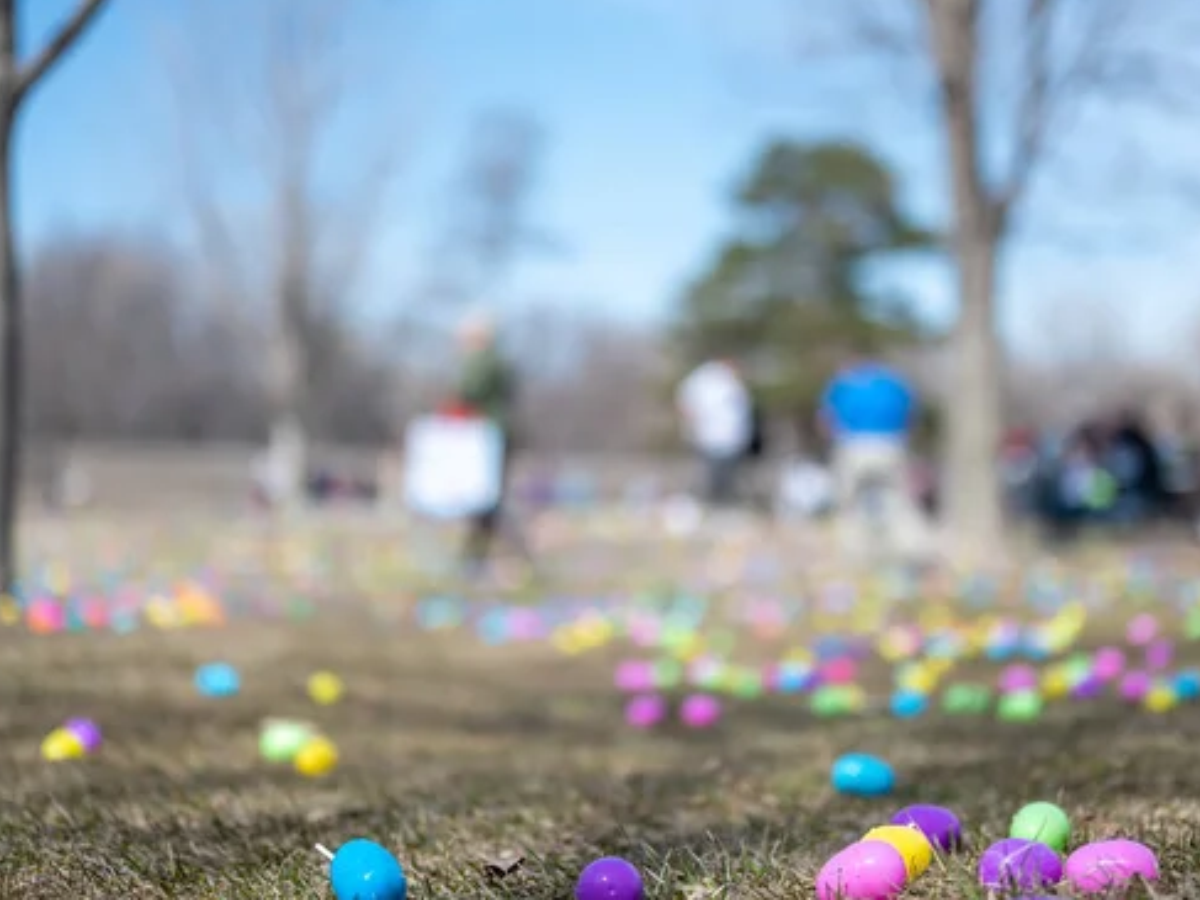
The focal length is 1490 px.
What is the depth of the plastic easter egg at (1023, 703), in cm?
468.9
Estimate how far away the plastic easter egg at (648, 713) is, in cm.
497.3
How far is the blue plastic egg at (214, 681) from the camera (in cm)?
496.9
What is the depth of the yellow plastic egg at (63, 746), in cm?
368.9
